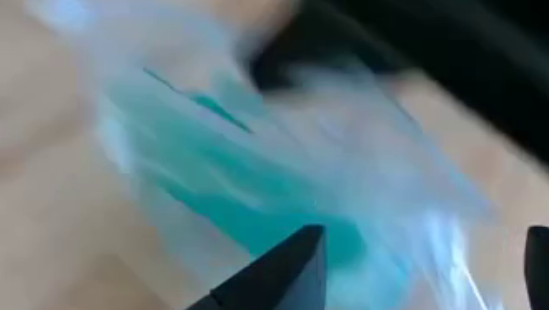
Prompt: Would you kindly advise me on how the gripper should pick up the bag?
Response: Please pinch a loose fold of it gently, taking care not to tear it or squeeze whatever may be inside.

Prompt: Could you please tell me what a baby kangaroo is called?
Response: A baby kangaroo is called a joey.

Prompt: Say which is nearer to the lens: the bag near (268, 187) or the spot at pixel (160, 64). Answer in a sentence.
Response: The bag near (268, 187) is nearer.

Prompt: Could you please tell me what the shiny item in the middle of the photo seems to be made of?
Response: It seems to be made of thin, flexible plastic.

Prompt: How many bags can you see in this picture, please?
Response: Just one.

